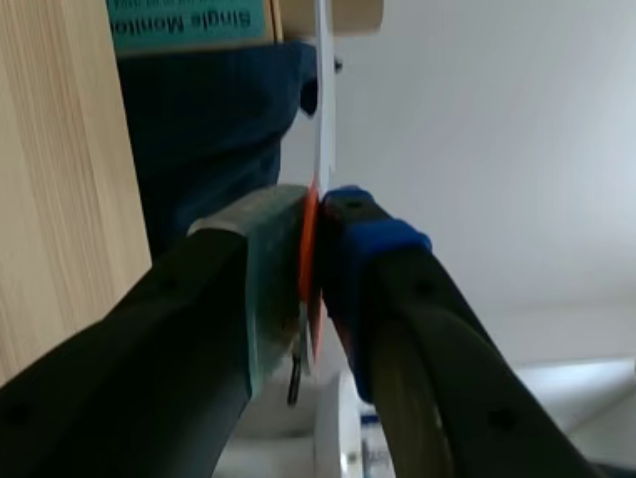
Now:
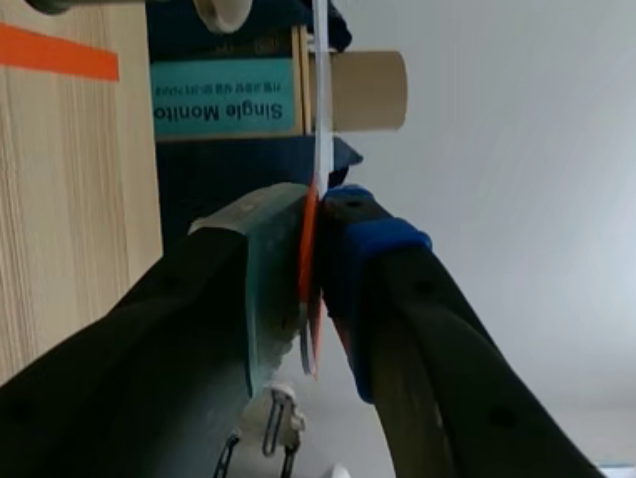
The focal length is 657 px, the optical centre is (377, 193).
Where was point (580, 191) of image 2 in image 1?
[573, 90]
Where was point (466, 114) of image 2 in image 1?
[454, 15]
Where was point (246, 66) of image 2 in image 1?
out of view
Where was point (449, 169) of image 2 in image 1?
[439, 74]
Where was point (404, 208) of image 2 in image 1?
[395, 116]
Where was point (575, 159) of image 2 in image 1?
[568, 58]
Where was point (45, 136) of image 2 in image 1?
out of view
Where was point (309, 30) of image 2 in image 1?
out of view
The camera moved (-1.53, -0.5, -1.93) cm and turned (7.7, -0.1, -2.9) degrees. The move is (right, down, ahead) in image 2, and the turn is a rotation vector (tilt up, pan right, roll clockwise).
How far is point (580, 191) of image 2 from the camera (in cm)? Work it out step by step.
Match in image 1: (573, 90)
Lens distortion: small
With the camera's turn undone = (573, 90) rotated by (-7.7, 0.1, 2.9) degrees = (575, 189)
Disparity in x = 575 − 580 = -5 px, too small to triangulate
Depth by eye ≈ 144.6 cm
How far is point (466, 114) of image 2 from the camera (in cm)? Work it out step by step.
Match in image 1: (454, 15)
Lens distortion: small
With the camera's turn undone = (454, 15) rotated by (-7.7, 0.1, 2.9) degrees = (460, 111)
Disparity in x = 460 − 466 = -6 px, too small to triangulate
Depth by eye ≈ 126.4 cm
